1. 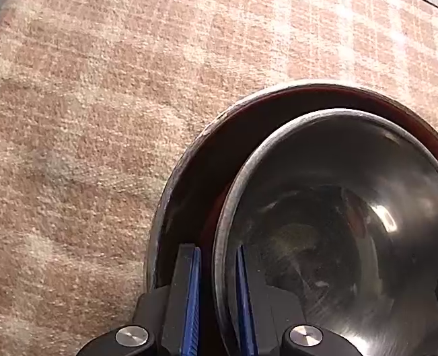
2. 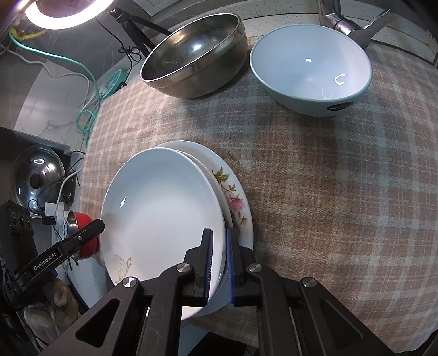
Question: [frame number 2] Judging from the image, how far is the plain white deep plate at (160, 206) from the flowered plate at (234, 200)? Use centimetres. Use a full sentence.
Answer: The flowered plate at (234, 200) lies at a distance from the plain white deep plate at (160, 206) of about 8.6 cm.

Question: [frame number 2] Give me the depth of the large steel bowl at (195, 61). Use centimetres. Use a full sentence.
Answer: The z-distance from the camera to the large steel bowl at (195, 61) is 14.1 cm.

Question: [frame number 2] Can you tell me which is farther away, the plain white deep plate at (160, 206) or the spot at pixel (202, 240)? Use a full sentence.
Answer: Given the plain white deep plate at (160, 206) and the spot at pixel (202, 240), the farther one from the lens is the plain white deep plate at (160, 206).

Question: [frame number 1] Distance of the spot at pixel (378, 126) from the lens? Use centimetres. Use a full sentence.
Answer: The spot at pixel (378, 126) is at a depth of 14.2 cm.

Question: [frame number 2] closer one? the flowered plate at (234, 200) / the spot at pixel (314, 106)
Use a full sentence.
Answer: Comparing how far the flowered plate at (234, 200) and the spot at pixel (314, 106) are from the camera, the nearer is the spot at pixel (314, 106).

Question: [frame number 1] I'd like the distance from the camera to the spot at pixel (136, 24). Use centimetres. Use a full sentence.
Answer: In camera coordinates, the spot at pixel (136, 24) has a depth of 21.3 cm.

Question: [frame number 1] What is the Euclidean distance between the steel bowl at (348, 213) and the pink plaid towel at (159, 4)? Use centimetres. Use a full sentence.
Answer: From the steel bowl at (348, 213) to the pink plaid towel at (159, 4) it is 15.5 cm.

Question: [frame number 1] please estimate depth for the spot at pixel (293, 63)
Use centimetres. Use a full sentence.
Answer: The camera sees the spot at pixel (293, 63) at a depth of 23.4 cm.

